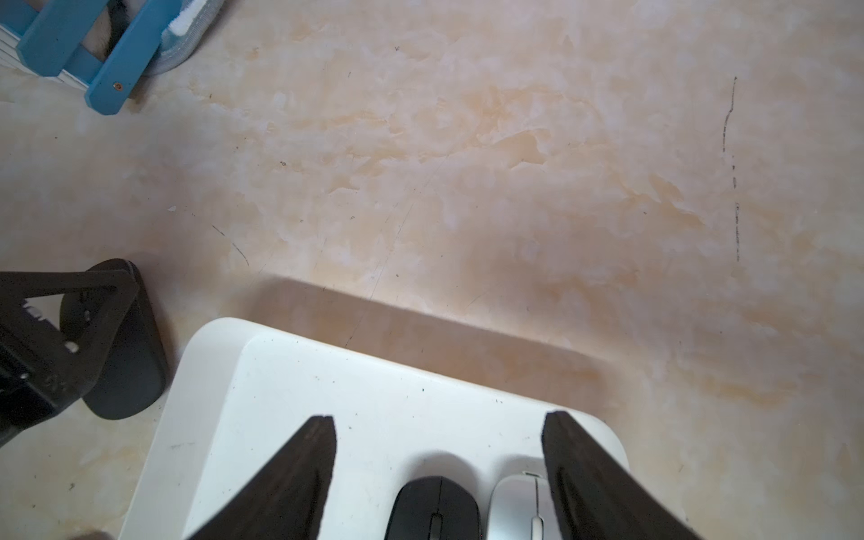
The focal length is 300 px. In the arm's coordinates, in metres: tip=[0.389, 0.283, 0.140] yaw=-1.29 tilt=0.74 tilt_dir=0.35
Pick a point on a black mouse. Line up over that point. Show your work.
Black mouse: at (436, 512)
Where the gripper would land: (445, 394)
Error right in the image ≈ -0.005 m
Error up in the image ≈ -0.059 m
Image right, in the arm's axes = (cos(yaw), sin(yaw)) = (cos(-1.29), sin(-1.29)) = (0.277, -0.961)
Image up, in the arm's axes = (-sin(yaw), cos(yaw)) = (0.961, 0.277)
Move = error right × image right + error up × image up = -0.005 × (0.277, -0.961) + (-0.059) × (0.961, 0.277) = (-0.058, -0.012) m
Goal = tip + move = (0.389, 0.283) + (-0.058, -0.012) = (0.331, 0.271) m
Length of the move = √((-0.058)² + (-0.012)²) = 0.059 m
Lined up already (within 0.02 m)? 0.059 ≥ 0.02, so no
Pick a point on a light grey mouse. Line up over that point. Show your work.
Light grey mouse: at (523, 518)
Where the gripper would land: (445, 394)
Error right in the image ≈ 0.046 m
Error up in the image ≈ -0.061 m
Image right, in the arm's axes = (cos(yaw), sin(yaw)) = (cos(-1.29), sin(-1.29)) = (0.277, -0.961)
Image up, in the arm's axes = (-sin(yaw), cos(yaw)) = (0.961, 0.277)
Move = error right × image right + error up × image up = 0.046 × (0.277, -0.961) + (-0.061) × (0.961, 0.277) = (-0.046, -0.061) m
Goal = tip + move = (0.389, 0.283) + (-0.046, -0.061) = (0.343, 0.222) m
Length of the move = √((-0.046)² + (-0.061)²) = 0.076 m
Lined up already (within 0.02 m)? 0.076 ≥ 0.02, so no
